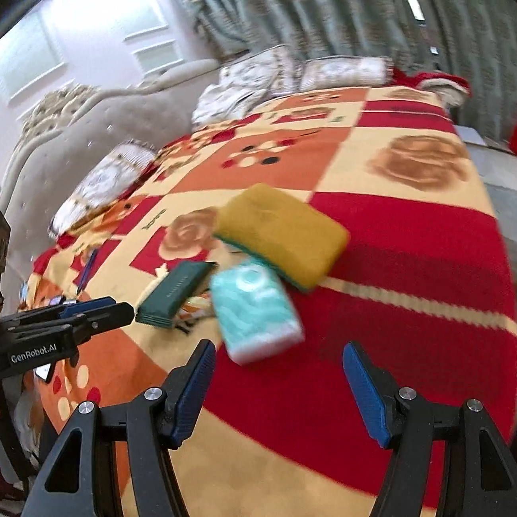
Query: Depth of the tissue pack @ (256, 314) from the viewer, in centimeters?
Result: 16.7 cm
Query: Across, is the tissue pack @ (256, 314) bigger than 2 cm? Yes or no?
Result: Yes
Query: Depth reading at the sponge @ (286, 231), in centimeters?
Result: 18.6 cm
